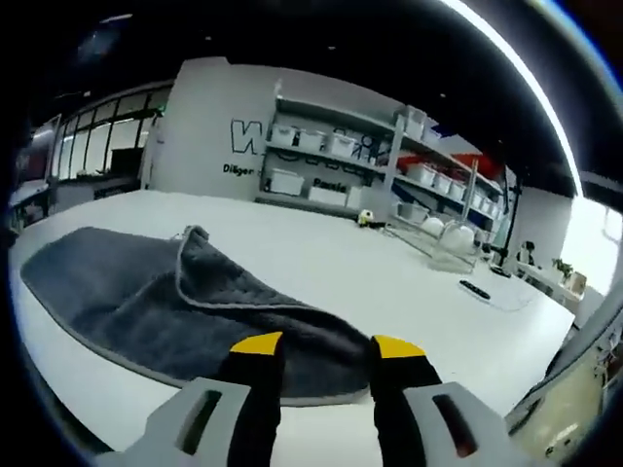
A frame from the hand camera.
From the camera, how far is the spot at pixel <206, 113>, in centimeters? 211.1 centimeters.
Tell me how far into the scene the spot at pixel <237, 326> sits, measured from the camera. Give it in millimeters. 214 millimeters.
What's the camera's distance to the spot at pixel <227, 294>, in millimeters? 244 millimeters.
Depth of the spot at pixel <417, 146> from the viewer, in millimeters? 2471 millimeters.
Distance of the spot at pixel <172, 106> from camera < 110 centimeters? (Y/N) N.
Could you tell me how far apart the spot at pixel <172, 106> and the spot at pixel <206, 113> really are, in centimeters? 60.2 centimeters.
